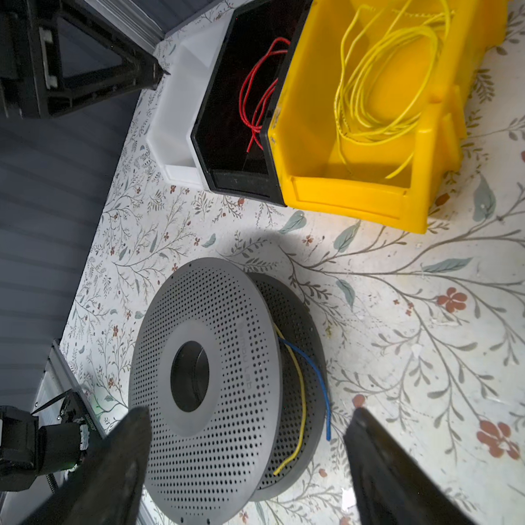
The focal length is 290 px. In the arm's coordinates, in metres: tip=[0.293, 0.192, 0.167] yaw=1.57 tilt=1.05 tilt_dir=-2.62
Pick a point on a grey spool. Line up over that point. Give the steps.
Grey spool: at (213, 383)
Going straight down, the gripper lands at: (394, 400)
Gap right in the image ≈ -0.117 m
Gap up in the image ≈ 0.011 m
Image right, in the arm's axes = (cos(yaw), sin(yaw)) = (cos(1.57), sin(1.57)) = (0.001, 1.000)
Image up, in the arm's axes = (-sin(yaw), cos(yaw)) = (-1.000, 0.001)
Move = gap right * image right + gap up * image up = -0.117 * (0.001, 1.000) + 0.011 * (-1.000, 0.001) = (-0.011, -0.117) m
Target = tip + move = (0.293, 0.192) + (-0.011, -0.117) = (0.282, 0.075) m
Length of the move = sqrt((-0.011)^2 + (-0.117)^2) = 0.118 m
Lined up before moving (within 0.02 m)? 0.118 >= 0.02, so no
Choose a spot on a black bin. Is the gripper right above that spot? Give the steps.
Black bin: at (239, 173)
Going straight down, the gripper lands at: (394, 400)
Gap right in the image ≈ -0.102 m
Gap up in the image ≈ 0.201 m
Image right, in the arm's axes = (cos(yaw), sin(yaw)) = (cos(1.57), sin(1.57)) = (0.001, 1.000)
Image up, in the arm's axes = (-sin(yaw), cos(yaw)) = (-1.000, 0.001)
Move = gap right * image right + gap up * image up = -0.102 * (0.001, 1.000) + 0.201 * (-1.000, 0.001) = (-0.201, -0.102) m
Target = tip + move = (0.293, 0.192) + (-0.201, -0.102) = (0.092, 0.090) m
Length of the move = sqrt((-0.201)^2 + (-0.102)^2) = 0.225 m
Lined up (within 0.02 m)? 0.225 >= 0.02, so no
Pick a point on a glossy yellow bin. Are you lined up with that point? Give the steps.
Glossy yellow bin: at (353, 190)
Going straight down, the gripper lands at: (394, 400)
Gap right in the image ≈ 0.009 m (measured parallel to the ground, though from here the point appears left of the landing spot)
Gap up in the image ≈ 0.134 m
Image right, in the arm's axes = (cos(yaw), sin(yaw)) = (cos(1.57), sin(1.57)) = (0.001, 1.000)
Image up, in the arm's axes = (-sin(yaw), cos(yaw)) = (-1.000, 0.001)
Move = gap right * image right + gap up * image up = 0.009 * (0.001, 1.000) + 0.134 * (-1.000, 0.001) = (-0.134, 0.009) m
Target = tip + move = (0.293, 0.192) + (-0.134, 0.009) = (0.159, 0.201) m
Length of the move = sqrt((-0.134)^2 + 0.009^2) = 0.134 m
Lined up (within 0.02 m)? 0.134 >= 0.02, so no
